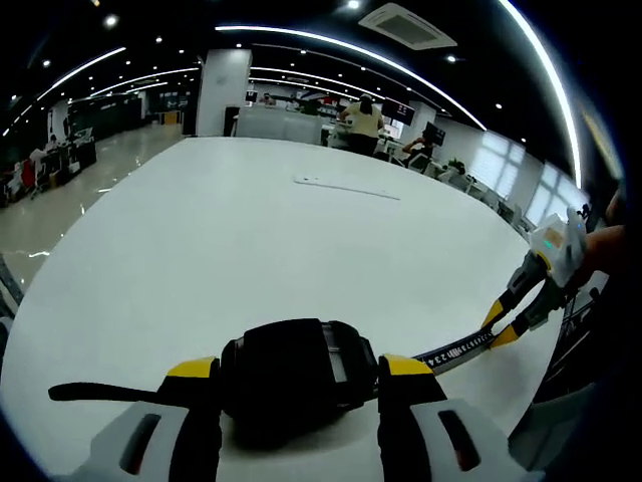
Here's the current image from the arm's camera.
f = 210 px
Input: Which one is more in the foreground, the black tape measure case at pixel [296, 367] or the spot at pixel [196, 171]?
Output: The black tape measure case at pixel [296, 367].
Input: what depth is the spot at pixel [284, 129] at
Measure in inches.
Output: Approx. 38.5 inches.
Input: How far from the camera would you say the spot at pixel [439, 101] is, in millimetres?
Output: Approx. 4223 millimetres.
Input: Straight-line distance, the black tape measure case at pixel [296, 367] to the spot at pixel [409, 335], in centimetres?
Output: Approx. 15.9 centimetres.
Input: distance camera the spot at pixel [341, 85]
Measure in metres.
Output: Approx. 4.982 metres.
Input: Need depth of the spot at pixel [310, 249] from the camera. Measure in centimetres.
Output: Approx. 26.6 centimetres.
